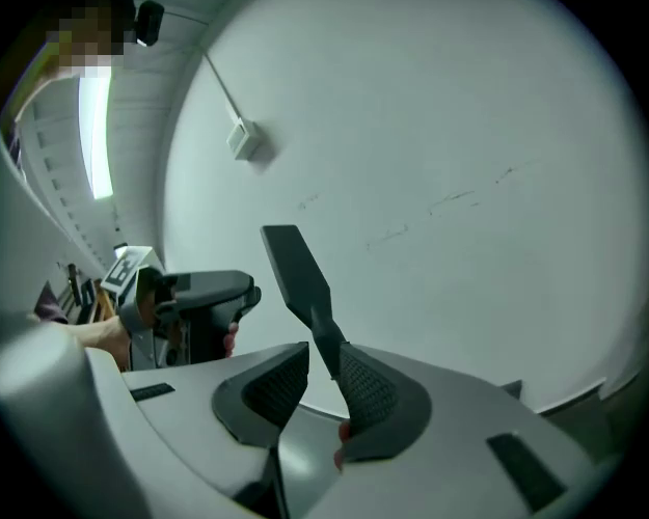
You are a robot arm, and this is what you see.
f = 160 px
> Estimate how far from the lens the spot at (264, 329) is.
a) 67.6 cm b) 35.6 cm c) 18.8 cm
a
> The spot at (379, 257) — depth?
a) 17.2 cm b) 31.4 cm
b
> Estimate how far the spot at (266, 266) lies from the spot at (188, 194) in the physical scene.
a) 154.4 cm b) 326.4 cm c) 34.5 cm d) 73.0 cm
d
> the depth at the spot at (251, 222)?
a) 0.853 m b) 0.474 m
b
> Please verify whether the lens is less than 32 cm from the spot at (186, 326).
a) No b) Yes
b
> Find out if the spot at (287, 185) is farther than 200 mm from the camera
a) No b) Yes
b
